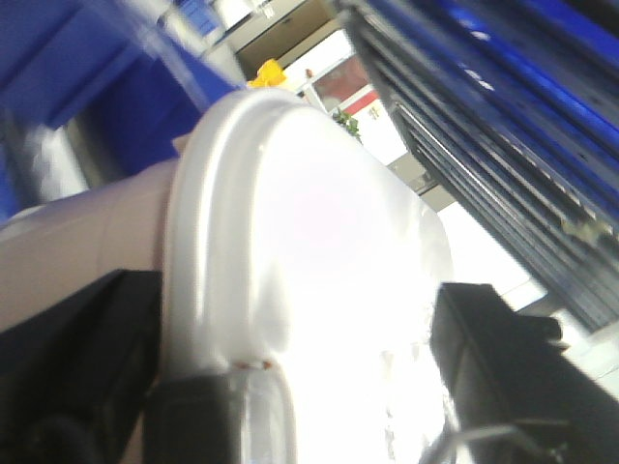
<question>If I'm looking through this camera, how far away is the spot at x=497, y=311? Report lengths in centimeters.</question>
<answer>approx. 10cm</answer>
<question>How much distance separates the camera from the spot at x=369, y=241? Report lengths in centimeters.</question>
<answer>approx. 18cm</answer>
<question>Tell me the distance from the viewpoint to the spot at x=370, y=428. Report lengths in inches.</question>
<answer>approx. 6in</answer>
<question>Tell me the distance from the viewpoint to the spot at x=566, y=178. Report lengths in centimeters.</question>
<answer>approx. 80cm</answer>
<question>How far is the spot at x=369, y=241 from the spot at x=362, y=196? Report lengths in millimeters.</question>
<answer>approx. 17mm</answer>
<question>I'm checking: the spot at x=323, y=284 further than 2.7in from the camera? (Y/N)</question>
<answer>Y</answer>
